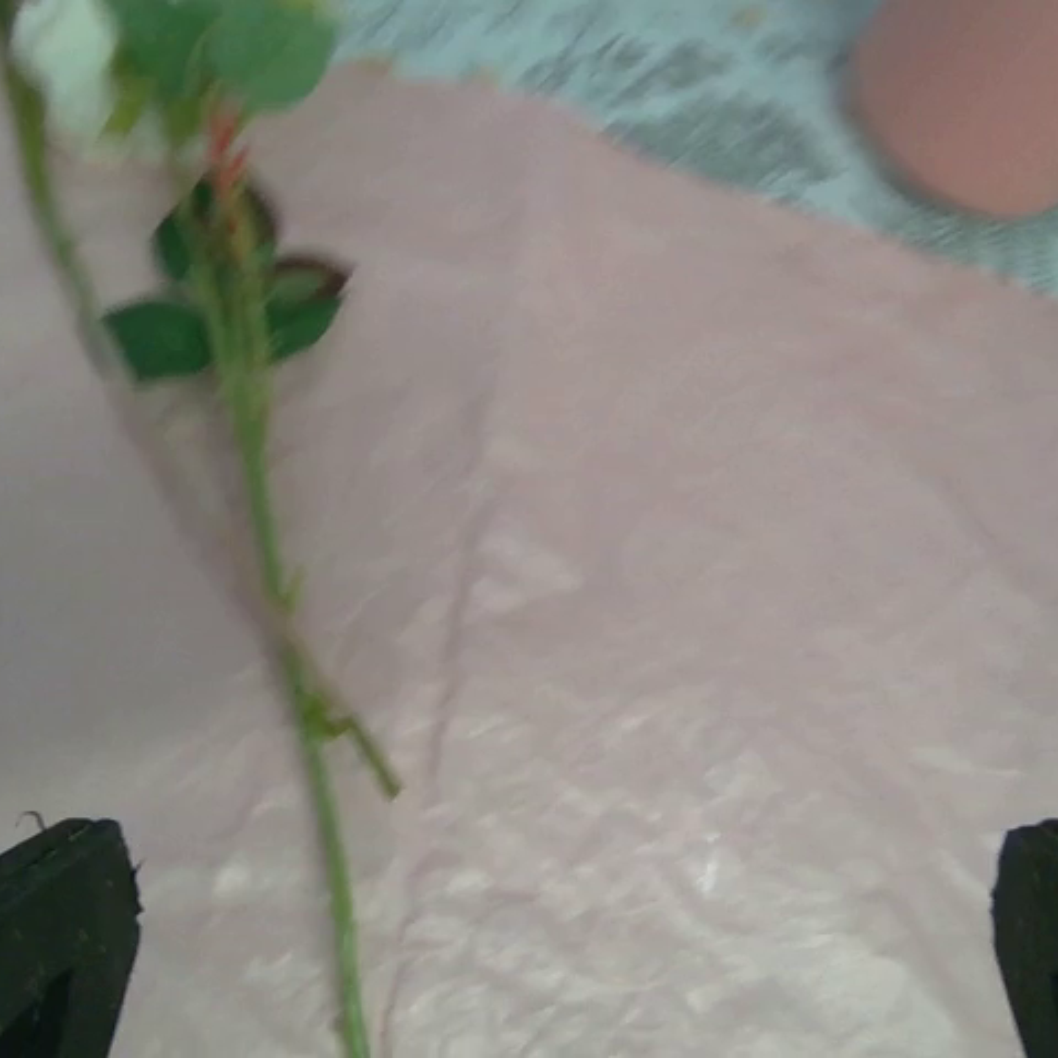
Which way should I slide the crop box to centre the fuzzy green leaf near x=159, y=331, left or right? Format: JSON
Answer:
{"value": "left"}
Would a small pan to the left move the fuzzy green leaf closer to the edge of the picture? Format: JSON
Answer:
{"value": "no"}
